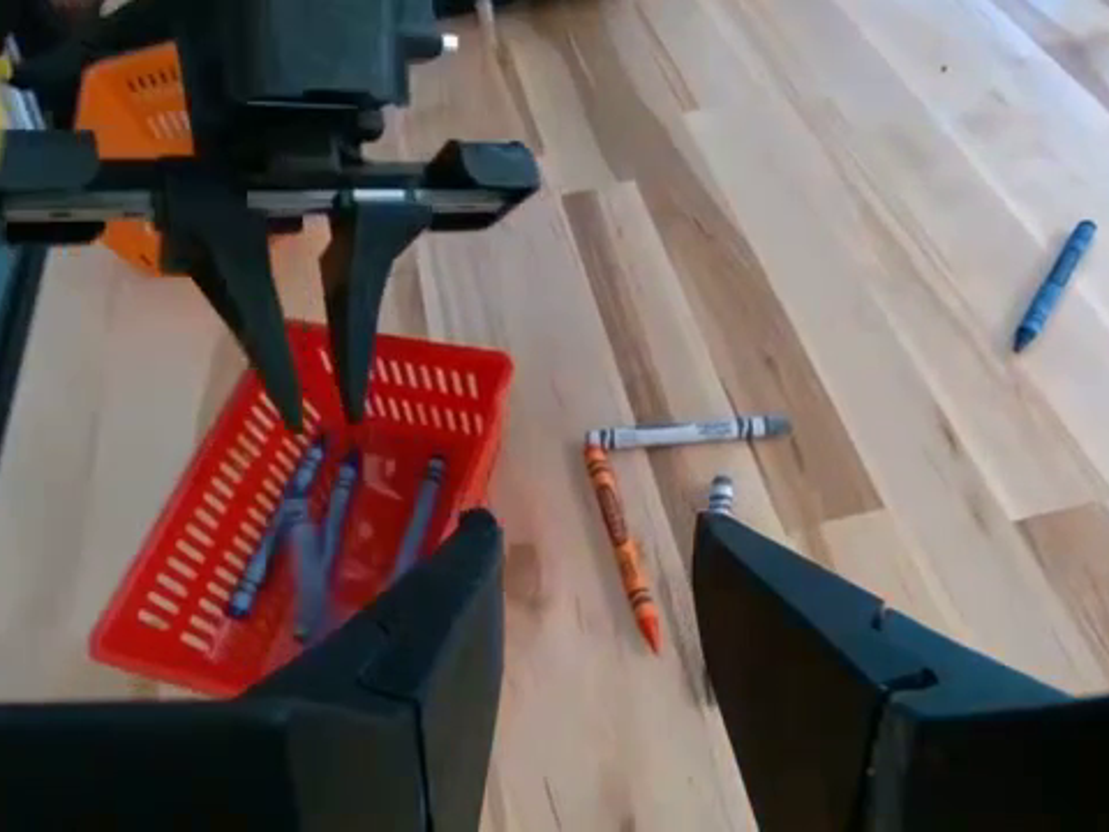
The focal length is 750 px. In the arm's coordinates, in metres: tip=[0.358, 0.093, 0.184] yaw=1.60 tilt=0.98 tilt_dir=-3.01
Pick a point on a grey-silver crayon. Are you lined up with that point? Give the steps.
Grey-silver crayon: pixel (428, 486)
Spot straight below the gripper: (652, 777)
Offset right in the picture ≈ -0.089 m
Offset up in the picture ≈ 0.119 m
Picture right, in the arm's axes = (cos(yaw), sin(yaw)) = (cos(1.60), sin(1.60)) = (-0.029, 1.000)
Picture up, in the arm's axes = (-sin(yaw), cos(yaw)) = (-1.000, -0.029)
Move = offset right × picture right + offset up × picture up = -0.089 × (-0.029, 1.000) + 0.119 × (-1.000, -0.029) = (-0.116, -0.092) m
Target = tip + move = (0.358, 0.093) + (-0.116, -0.092) = (0.242, 0.001) m
Length of the move = √((-0.116)² + (-0.092)²) = 0.148 m
Lined up (within 0.02 m)? 0.148 ≥ 0.02, so no
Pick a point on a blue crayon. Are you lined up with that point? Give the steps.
Blue crayon: pixel (289, 511)
Spot straight below the gripper: (652, 777)
Offset right in the picture ≈ -0.151 m
Offset up in the picture ≈ 0.109 m
Picture right, in the arm's axes = (cos(yaw), sin(yaw)) = (cos(1.60), sin(1.60)) = (-0.029, 1.000)
Picture up, in the arm's axes = (-sin(yaw), cos(yaw)) = (-1.000, -0.029)
Move = offset right × picture right + offset up × picture up = -0.151 × (-0.029, 1.000) + 0.109 × (-1.000, -0.029) = (-0.105, -0.154) m
Target = tip + move = (0.358, 0.093) + (-0.105, -0.154) = (0.253, -0.061) m
Length of the move = √((-0.105)² + (-0.154)²) = 0.186 m
Lined up (within 0.02 m)? 0.186 ≥ 0.02, so no
